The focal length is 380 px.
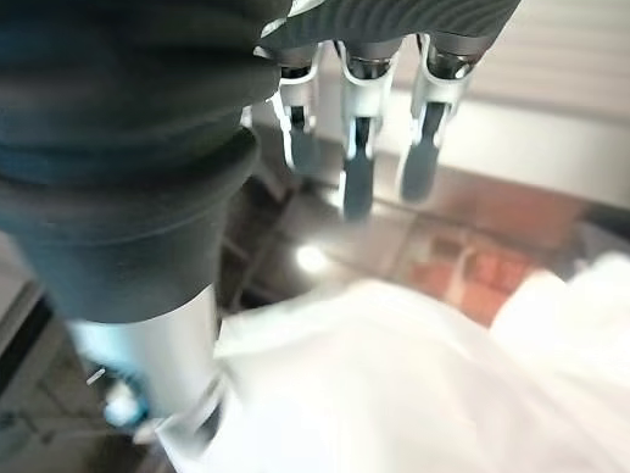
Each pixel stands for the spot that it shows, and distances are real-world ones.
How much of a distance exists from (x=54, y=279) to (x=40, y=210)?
0.032 m

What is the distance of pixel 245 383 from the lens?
207mm

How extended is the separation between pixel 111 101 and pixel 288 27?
0.051 metres

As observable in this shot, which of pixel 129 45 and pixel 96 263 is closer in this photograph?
pixel 129 45

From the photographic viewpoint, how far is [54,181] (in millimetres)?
60

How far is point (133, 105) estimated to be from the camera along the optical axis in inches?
1.93

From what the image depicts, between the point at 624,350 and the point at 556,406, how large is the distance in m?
0.045

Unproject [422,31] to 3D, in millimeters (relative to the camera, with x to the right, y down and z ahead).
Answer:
(24, -46, 91)

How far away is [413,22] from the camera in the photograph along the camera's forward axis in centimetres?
8.6

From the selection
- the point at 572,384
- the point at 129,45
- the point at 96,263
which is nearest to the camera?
the point at 129,45

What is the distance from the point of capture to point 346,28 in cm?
8.5

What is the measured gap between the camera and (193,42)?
0.051 meters

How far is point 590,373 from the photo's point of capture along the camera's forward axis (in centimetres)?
16.5

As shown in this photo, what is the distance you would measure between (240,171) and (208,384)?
4.84 inches

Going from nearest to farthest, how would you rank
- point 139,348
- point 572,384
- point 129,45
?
point 129,45, point 139,348, point 572,384

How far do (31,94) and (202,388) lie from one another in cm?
13.6

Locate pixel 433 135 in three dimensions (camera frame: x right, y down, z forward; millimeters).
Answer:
(48, -41, 162)

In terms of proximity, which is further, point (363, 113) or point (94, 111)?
point (363, 113)

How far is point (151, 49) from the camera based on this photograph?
4.7cm

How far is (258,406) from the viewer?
0.202 meters

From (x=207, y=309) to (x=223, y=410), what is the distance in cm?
9.3

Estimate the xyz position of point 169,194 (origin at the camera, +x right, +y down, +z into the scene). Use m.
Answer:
(-0.025, -0.007, 0.065)

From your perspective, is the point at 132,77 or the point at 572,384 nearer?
the point at 132,77
